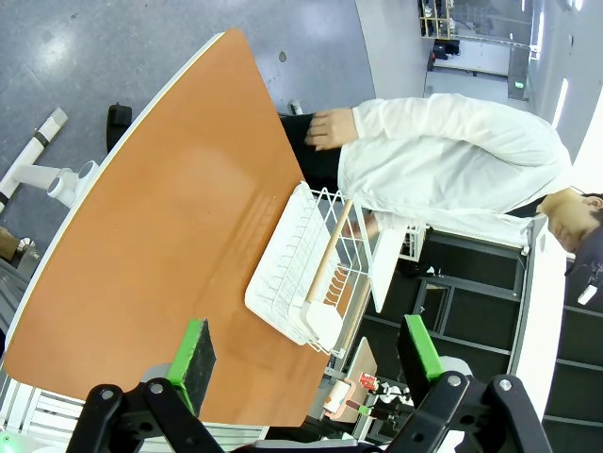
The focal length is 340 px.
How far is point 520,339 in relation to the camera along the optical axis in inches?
115.04

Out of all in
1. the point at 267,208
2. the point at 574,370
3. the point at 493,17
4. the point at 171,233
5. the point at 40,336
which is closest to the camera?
the point at 40,336

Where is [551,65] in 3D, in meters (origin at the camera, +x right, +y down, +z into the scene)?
(2.821, -1.867, 2.773)

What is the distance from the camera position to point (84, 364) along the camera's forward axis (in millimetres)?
345

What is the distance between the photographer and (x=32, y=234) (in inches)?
30.96

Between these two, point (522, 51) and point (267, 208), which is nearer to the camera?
point (267, 208)

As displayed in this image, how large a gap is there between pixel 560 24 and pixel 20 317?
4252mm

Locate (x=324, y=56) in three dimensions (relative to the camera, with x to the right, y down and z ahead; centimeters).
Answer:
(15.9, -119.2, 211.7)

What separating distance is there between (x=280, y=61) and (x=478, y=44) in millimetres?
3806

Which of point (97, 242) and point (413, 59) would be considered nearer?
point (97, 242)

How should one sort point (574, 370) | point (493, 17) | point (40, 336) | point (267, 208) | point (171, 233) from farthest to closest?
point (493, 17) → point (574, 370) → point (267, 208) → point (171, 233) → point (40, 336)

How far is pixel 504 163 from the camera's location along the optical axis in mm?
716

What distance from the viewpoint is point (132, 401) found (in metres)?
0.088

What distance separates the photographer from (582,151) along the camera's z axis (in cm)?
230.5

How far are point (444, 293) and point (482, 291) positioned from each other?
1.502ft

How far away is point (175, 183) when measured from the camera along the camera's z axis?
447mm

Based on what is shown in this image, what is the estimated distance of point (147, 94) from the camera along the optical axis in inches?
41.30

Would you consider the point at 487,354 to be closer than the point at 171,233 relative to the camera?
No

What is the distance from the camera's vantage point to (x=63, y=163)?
0.832 meters

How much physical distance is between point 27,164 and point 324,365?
118.1cm

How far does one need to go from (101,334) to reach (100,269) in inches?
3.42

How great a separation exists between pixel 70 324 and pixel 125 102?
2.965ft

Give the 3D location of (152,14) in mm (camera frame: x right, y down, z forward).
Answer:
(-524, -761, 950)
